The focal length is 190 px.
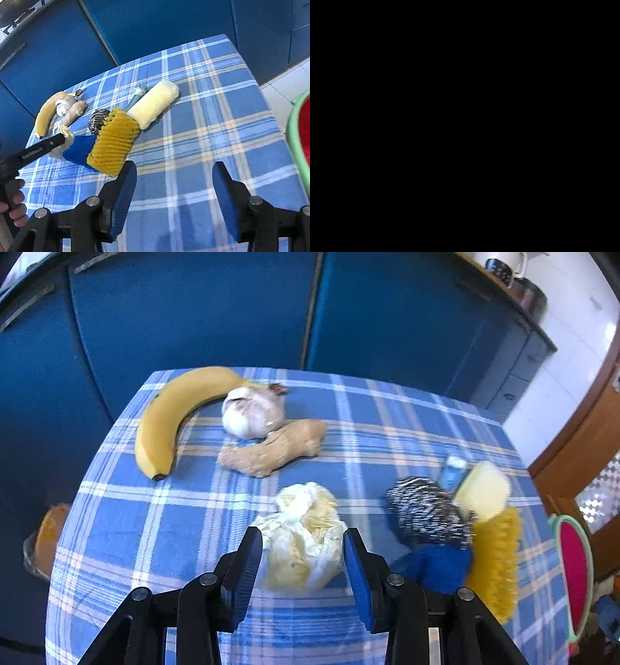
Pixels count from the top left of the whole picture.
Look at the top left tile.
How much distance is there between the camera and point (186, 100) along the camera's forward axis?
0.284 meters

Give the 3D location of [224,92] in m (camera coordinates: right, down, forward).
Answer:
(0.106, -0.051, 0.265)

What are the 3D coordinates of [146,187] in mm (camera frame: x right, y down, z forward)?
(-12, 78, 225)

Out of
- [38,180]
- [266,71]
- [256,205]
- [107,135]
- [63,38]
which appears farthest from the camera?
[266,71]

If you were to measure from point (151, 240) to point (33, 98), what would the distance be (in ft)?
2.020

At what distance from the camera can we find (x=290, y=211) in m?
0.065

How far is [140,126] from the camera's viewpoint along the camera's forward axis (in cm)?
27.2

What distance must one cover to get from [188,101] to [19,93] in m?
0.598

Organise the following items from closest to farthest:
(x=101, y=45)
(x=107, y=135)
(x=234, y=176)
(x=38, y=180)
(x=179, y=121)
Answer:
(x=234, y=176)
(x=107, y=135)
(x=179, y=121)
(x=38, y=180)
(x=101, y=45)

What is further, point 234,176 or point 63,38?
point 63,38

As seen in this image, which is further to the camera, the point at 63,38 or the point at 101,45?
the point at 101,45

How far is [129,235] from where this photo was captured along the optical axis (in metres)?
0.193

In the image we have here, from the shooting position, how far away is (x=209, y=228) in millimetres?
167

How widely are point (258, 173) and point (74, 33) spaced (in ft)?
1.862

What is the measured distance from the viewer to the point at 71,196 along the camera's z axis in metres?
0.261

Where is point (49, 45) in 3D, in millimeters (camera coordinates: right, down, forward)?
(-333, -239, 462)

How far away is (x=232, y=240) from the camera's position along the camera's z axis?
15.0cm

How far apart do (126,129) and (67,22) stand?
1.364 ft

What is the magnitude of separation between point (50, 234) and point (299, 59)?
1289mm

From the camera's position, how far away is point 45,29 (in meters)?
0.427

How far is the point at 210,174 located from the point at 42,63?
1.892 ft

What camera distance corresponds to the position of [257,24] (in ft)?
1.986

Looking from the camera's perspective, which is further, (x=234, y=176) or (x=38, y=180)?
(x=38, y=180)
